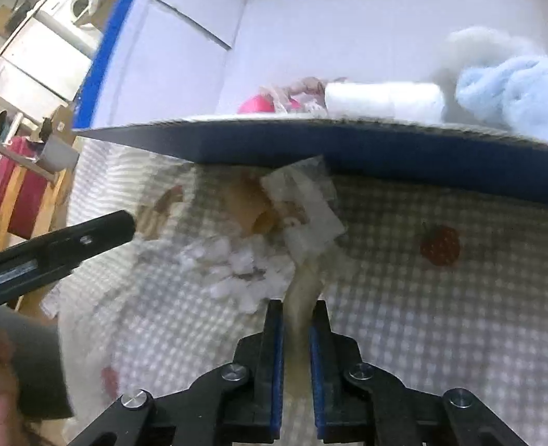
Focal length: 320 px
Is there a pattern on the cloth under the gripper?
Yes, it's checked.
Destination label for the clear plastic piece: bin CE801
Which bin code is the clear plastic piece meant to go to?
It should go to bin CE801.
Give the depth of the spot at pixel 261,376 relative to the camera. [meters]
0.079
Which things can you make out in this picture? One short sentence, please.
I can see a blue-edged container with a white roll and fluffy pale blue material in it, a checked cloth, a clear plastic piece, a pale flower-like item and black gripper parts.
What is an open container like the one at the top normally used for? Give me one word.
Storage
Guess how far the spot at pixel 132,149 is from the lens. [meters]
0.308
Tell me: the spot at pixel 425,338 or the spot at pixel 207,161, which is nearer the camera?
spot at pixel 425,338
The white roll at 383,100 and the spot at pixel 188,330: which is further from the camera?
spot at pixel 188,330
